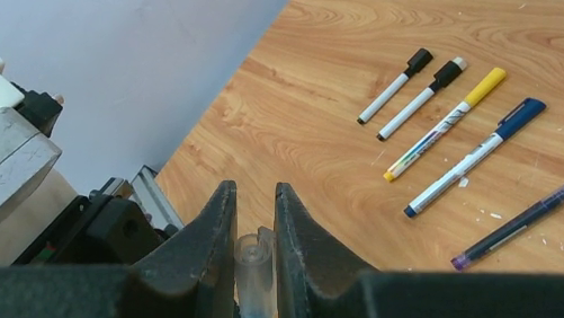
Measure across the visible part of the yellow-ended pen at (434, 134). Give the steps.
Real size ≈ 14.2 cm
Edges: (386, 180), (503, 70)
Apparent size = √((503 - 386)² + (180 - 70)²) = 161 px
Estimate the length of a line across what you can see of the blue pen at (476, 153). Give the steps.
Real size ≈ 13.9 cm
Edges: (406, 214), (539, 100)
Apparent size = √((539 - 406)² + (214 - 100)²) = 175 px
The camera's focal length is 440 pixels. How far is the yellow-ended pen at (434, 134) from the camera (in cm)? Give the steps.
Distance = focal length · real size / apparent size = 440 · 14.2 / 161 = 38.8 cm
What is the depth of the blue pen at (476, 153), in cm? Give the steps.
Distance = focal length · real size / apparent size = 440 · 13.9 / 175 = 34.9 cm
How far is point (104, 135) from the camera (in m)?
0.757
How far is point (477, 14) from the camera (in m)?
0.455
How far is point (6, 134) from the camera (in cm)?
13.1
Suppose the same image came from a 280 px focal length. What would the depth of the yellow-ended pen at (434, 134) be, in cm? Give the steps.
Distance = focal length · real size / apparent size = 280 · 14.2 / 161 = 24.7 cm
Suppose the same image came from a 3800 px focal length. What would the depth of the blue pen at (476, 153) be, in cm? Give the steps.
Distance = focal length · real size / apparent size = 3800 · 13.9 / 175 = 301.8 cm
